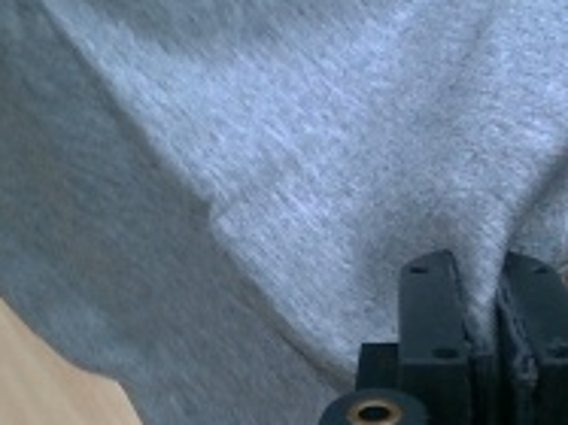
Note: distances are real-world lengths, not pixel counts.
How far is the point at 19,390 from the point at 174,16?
22.4cm

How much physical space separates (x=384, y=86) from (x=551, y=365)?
11.0 centimetres

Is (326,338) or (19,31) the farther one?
(19,31)

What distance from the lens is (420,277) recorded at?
0.101m

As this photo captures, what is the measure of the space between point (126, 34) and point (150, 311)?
2.93 inches

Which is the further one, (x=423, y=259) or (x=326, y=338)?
(x=326, y=338)

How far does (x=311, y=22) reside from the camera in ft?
0.592

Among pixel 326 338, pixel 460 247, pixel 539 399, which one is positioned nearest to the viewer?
pixel 539 399

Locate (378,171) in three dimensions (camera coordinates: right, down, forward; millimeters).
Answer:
(23, -10, 158)

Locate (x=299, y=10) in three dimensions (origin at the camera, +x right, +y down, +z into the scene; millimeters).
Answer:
(5, -53, 181)

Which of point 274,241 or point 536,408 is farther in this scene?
point 274,241

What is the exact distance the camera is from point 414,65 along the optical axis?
0.547 feet

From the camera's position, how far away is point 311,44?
0.180 m

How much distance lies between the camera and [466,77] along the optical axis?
0.467 ft

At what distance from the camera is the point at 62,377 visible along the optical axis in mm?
339

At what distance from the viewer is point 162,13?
185mm

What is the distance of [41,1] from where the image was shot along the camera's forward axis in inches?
7.52

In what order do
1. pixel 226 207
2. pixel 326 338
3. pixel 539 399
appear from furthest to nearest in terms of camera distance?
pixel 226 207
pixel 326 338
pixel 539 399

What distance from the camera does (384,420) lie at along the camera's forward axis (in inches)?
2.71

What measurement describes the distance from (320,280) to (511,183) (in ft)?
0.177

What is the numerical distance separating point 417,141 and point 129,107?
7.6 centimetres

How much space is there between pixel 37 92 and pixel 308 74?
0.246 ft

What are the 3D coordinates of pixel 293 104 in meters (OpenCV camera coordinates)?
(0.003, -0.028, 0.175)
